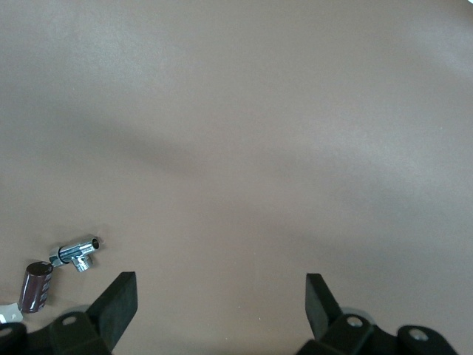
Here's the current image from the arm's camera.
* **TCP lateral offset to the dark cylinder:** Left: 24.9 cm
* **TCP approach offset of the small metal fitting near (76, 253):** 19.4 cm
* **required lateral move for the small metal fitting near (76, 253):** Left
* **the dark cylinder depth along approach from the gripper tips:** 19.6 cm
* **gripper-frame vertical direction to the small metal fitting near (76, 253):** Down
